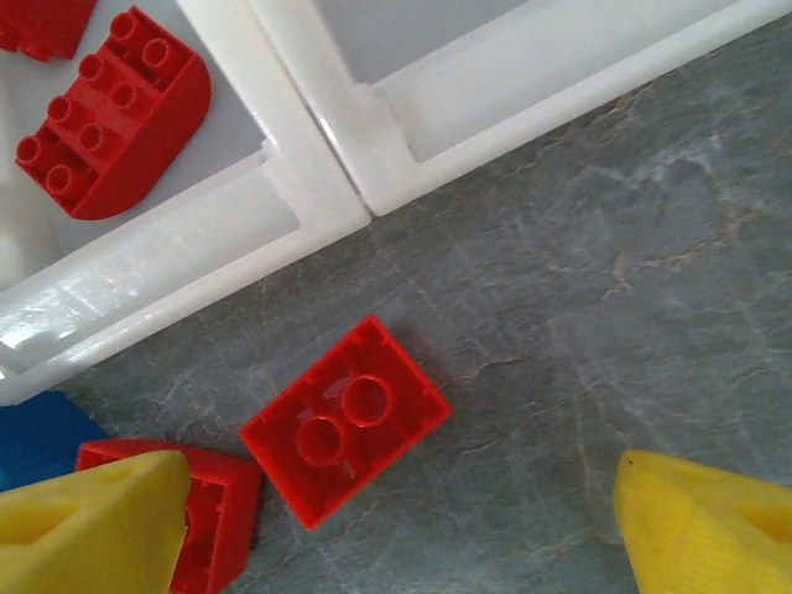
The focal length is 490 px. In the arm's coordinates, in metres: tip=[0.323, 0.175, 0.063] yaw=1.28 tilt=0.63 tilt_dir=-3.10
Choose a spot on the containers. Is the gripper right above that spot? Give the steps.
Containers: pixel (309, 136)
Where the gripper would land: (441, 436)
Error right in the picture: about -0.018 m
Error up in the picture: about 0.069 m
Picture right, in the arm's axes = (cos(yaw), sin(yaw)) = (cos(1.28), sin(1.28)) = (0.287, 0.958)
Picture up, in the arm's axes = (-sin(yaw), cos(yaw)) = (-0.958, 0.287)
Move = error right * picture right + error up * picture up = -0.018 * (0.287, 0.958) + 0.069 * (-0.958, 0.287) = (-0.071, 0.003) m
New position = tip + move = (0.323, 0.175) + (-0.071, 0.003) = (0.252, 0.178) m
Distance to move = sqrt((-0.071)^2 + 0.003^2) = 0.071 m
Lined up (within 0.02 m)? 0.071 >= 0.02, so no
